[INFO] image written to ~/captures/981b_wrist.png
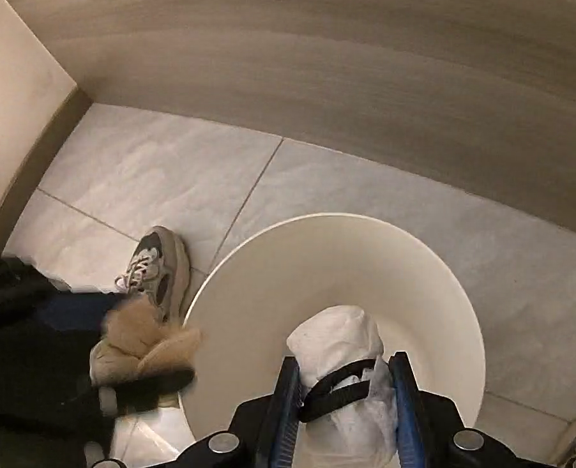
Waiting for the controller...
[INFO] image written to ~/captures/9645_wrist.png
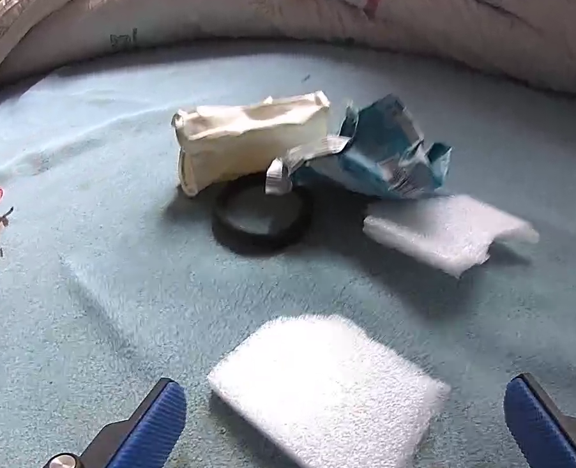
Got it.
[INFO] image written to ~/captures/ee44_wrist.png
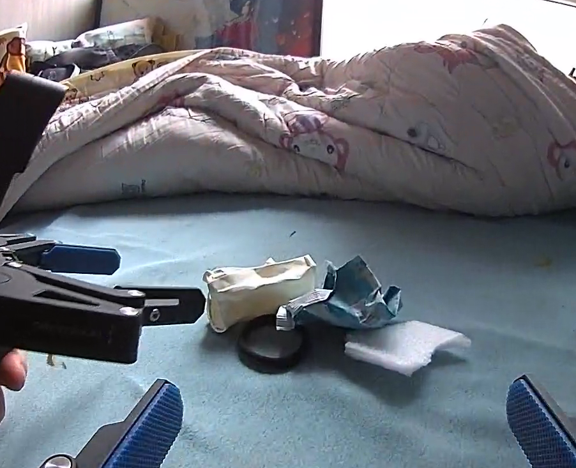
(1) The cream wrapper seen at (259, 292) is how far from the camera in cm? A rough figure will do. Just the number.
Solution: 28
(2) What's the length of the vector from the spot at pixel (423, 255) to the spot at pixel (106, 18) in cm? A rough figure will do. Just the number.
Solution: 120
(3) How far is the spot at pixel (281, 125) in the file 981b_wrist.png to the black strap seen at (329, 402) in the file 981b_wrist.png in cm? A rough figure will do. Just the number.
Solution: 63
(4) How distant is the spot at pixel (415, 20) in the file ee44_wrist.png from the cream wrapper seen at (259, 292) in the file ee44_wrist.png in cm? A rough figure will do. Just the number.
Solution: 71
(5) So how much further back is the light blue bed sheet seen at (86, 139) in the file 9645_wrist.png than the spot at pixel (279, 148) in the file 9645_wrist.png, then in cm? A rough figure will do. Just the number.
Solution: 8
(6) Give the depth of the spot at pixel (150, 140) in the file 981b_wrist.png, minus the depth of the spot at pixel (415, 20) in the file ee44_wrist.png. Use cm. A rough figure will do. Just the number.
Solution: 13
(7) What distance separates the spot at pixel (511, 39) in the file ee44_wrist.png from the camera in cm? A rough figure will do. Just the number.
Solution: 41
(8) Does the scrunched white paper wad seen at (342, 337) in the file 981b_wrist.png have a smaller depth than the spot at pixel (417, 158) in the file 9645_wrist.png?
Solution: Yes.
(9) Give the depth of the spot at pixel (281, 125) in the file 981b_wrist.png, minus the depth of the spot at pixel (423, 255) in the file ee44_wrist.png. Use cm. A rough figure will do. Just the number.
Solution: 30
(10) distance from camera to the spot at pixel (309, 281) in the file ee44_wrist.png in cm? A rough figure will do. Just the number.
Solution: 29
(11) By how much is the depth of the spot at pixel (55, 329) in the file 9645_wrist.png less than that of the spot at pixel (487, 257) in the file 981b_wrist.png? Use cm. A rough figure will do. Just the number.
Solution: 37
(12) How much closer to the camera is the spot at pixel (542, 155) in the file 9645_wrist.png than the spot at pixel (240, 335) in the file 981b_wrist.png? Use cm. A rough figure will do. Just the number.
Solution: 15
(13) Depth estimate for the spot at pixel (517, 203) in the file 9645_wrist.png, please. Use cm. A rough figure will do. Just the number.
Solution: 20
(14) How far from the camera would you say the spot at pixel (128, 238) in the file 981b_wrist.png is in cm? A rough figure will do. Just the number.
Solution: 74
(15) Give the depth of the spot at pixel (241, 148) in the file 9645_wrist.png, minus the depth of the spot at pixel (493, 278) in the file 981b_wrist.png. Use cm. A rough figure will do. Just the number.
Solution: -31
